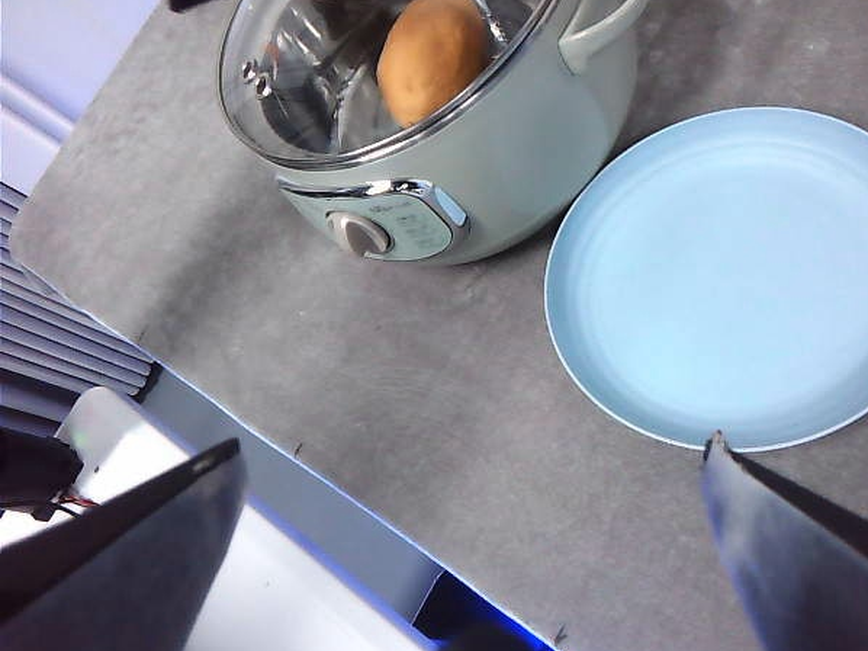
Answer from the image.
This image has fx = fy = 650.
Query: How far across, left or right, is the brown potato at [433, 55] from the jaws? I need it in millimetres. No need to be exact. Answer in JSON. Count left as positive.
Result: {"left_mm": 25}
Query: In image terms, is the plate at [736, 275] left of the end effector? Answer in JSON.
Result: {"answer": false}
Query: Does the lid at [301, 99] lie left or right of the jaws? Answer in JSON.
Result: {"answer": "left"}
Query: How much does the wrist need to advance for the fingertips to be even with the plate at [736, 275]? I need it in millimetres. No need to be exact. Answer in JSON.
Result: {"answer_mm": 236}
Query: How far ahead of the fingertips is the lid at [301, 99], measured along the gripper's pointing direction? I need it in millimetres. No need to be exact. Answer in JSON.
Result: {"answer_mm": 362}
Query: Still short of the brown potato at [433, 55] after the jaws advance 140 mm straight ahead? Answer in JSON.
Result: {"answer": true}
